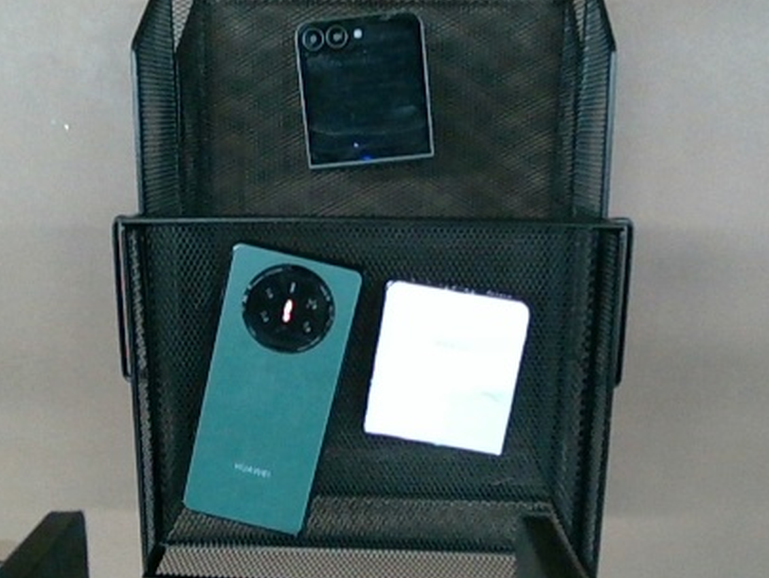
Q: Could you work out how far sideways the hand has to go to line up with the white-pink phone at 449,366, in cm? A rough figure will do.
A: Right: 6 centimeters.
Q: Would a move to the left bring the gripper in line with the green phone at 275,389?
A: Yes.
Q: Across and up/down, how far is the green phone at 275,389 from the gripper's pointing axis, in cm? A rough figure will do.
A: Left: 3 centimeters, down: 3 centimeters.
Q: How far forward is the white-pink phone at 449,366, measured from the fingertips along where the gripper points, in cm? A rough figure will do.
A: 21 centimeters.
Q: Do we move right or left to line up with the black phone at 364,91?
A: Right.
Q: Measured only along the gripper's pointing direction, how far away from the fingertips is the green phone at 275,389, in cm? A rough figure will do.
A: 23 centimeters.
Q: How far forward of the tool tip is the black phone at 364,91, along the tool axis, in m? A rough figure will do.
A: 0.27 meters.
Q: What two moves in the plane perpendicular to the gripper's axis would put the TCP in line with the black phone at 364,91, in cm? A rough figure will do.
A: Right: 2 centimeters, up: 13 centimeters.
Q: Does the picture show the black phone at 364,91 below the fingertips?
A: No.
